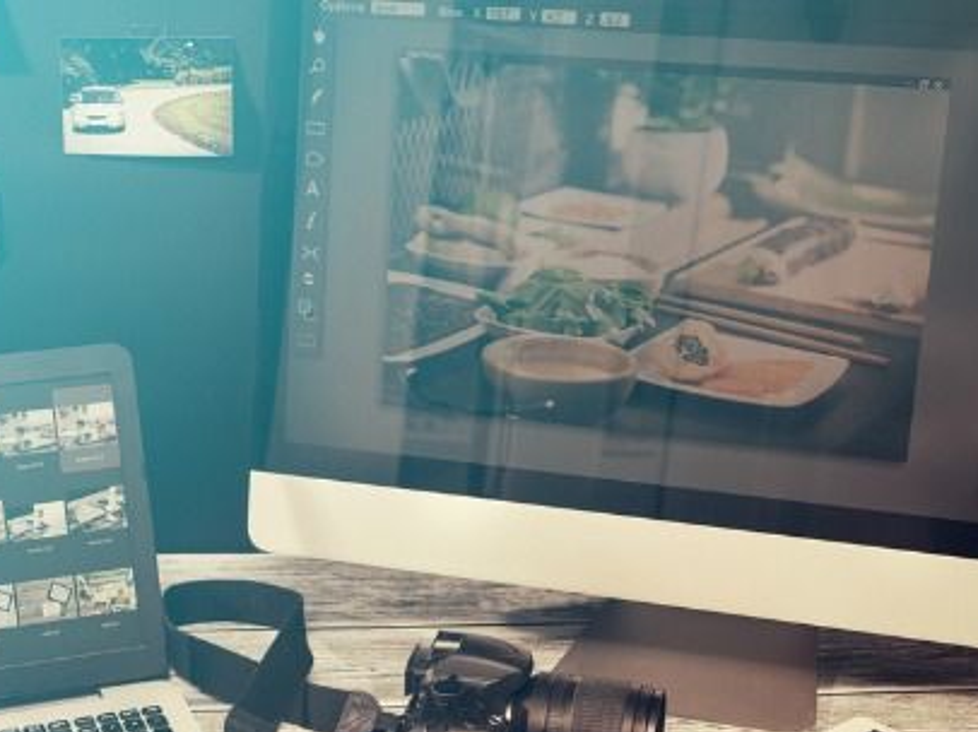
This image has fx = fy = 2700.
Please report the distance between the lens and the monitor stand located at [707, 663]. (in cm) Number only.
185.0
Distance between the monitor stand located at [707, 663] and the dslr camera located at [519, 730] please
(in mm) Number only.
208
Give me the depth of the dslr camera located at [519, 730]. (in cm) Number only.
169.8
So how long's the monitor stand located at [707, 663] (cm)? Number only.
16.6
